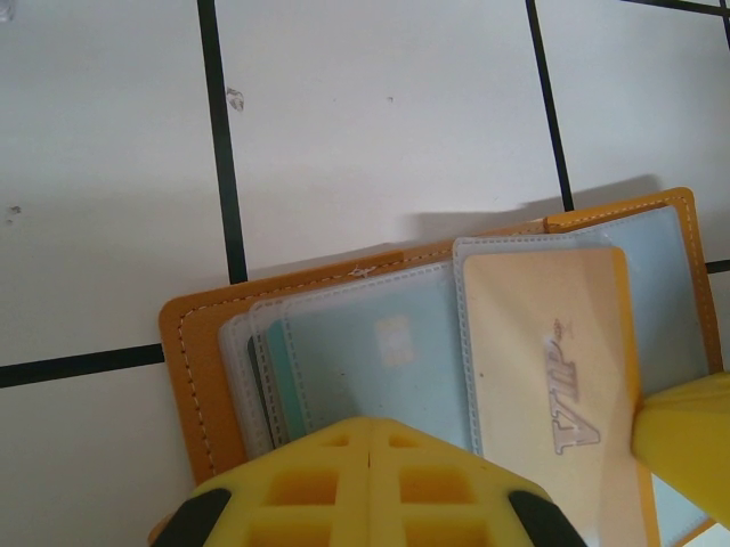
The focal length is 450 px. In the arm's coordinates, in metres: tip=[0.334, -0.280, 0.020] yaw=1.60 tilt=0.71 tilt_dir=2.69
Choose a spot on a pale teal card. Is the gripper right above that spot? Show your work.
Pale teal card: at (376, 342)
Going straight down, the gripper lands at: (349, 430)
Error right in the image ~ 0.002 m
Error up in the image ~ 0.020 m
Image right, in the arm's axes = (cos(yaw), sin(yaw)) = (cos(1.60), sin(1.60)) = (-0.029, 1.000)
Image up, in the arm's axes = (-sin(yaw), cos(yaw)) = (-1.000, -0.029)
Move = error right * image right + error up * image up = 0.002 * (-0.029, 1.000) + 0.020 * (-1.000, -0.029) = (-0.020, 0.001) m
New position = tip + move = (0.334, -0.280) + (-0.020, 0.001) = (0.314, -0.279) m
Distance to move = sqrt((-0.020)**2 + 0.001**2) = 0.02002 m
Lined up (within 0.02 m)? 0.02002 >= 0.02, so no
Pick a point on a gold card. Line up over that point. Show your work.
Gold card: at (548, 365)
Going straight down, the gripper lands at: (349, 430)
Error right in the image ~ 0.047 m
Error up in the image ~ 0.015 m
Image right, in the arm's axes = (cos(yaw), sin(yaw)) = (cos(1.60), sin(1.60)) = (-0.029, 1.000)
Image up, in the arm's axes = (-sin(yaw), cos(yaw)) = (-1.000, -0.029)
Move = error right * image right + error up * image up = 0.047 * (-0.029, 1.000) + 0.015 * (-1.000, -0.029) = (-0.016, 0.047) m
New position = tip + move = (0.334, -0.280) + (-0.016, 0.047) = (0.318, -0.233) m
Distance to move = sqrt((-0.016)**2 + 0.047**2) = 0.050 m
Lined up to begin with (within 0.02 m)? 0.050 >= 0.02, so no
